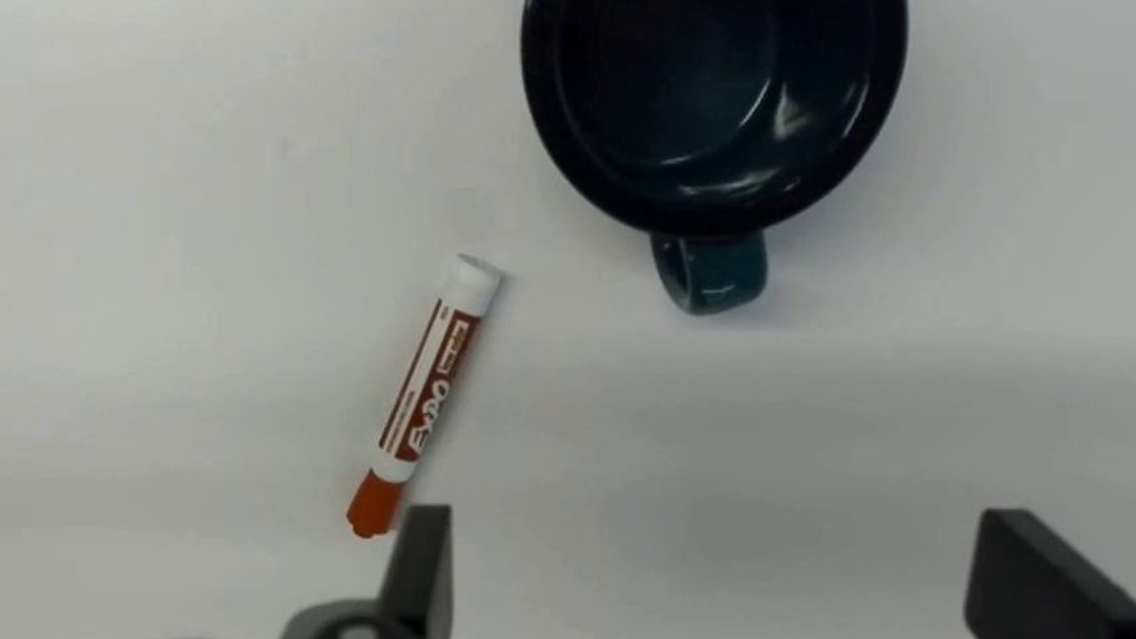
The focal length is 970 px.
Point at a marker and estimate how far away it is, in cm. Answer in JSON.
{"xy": [425, 398], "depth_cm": 36.8}
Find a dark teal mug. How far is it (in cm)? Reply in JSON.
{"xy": [689, 100], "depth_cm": 33.3}
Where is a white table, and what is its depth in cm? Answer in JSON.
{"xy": [136, 285], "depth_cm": 36.1}
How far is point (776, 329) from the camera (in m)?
0.381
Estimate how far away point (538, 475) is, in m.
0.399
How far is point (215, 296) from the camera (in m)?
0.365
